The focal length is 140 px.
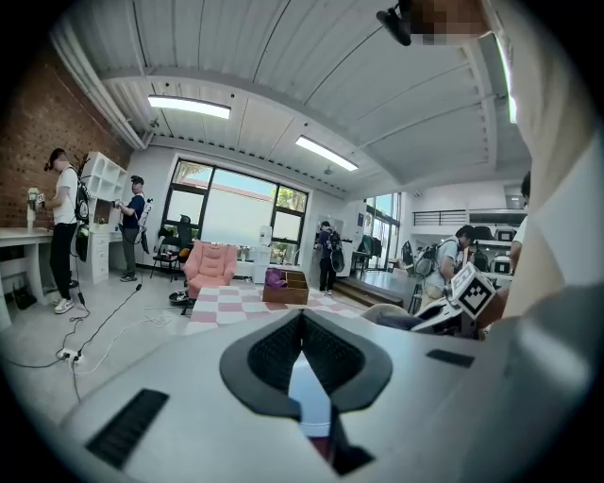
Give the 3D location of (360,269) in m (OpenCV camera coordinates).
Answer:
(2.047, 1.011, 4.682)

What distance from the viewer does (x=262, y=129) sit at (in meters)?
2.10

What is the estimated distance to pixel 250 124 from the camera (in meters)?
1.96

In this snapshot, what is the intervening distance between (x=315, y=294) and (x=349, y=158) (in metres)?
2.89

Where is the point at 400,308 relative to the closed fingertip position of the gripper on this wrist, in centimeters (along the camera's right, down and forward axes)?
(53.6, 32.3, 53.2)

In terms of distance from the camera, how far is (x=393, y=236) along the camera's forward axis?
4.76 metres

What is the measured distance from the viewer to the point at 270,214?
147.61 inches

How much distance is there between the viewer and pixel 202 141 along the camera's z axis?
2.43 m

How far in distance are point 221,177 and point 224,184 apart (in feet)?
0.61

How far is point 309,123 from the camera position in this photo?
1.65 meters

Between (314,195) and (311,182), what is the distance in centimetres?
39.6

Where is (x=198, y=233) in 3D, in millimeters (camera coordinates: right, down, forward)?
(-2376, -158, 2899)

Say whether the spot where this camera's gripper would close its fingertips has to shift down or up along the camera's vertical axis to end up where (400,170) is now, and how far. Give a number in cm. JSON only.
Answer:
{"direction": "up", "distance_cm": 157.9}

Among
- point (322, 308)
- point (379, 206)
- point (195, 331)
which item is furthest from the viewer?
point (379, 206)

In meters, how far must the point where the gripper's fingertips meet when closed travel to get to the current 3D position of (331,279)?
3.39

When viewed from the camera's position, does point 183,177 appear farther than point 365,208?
No

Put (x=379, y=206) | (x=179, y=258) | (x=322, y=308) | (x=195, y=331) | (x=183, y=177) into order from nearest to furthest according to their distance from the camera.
(x=195, y=331)
(x=322, y=308)
(x=179, y=258)
(x=183, y=177)
(x=379, y=206)

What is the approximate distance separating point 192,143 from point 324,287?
4535 mm

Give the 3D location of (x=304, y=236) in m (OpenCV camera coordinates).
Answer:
(0.097, -0.115, 4.105)

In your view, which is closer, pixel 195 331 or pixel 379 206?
pixel 195 331

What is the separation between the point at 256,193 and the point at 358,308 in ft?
11.88

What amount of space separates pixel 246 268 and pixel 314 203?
8.472ft

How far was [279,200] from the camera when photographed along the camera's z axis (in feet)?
12.67

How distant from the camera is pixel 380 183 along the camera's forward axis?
324.6 cm

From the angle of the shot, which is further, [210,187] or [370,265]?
[370,265]

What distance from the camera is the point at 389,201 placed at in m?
4.75

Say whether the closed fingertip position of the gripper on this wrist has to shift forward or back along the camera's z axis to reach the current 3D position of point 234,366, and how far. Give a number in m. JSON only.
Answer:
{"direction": "back", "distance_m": 0.059}
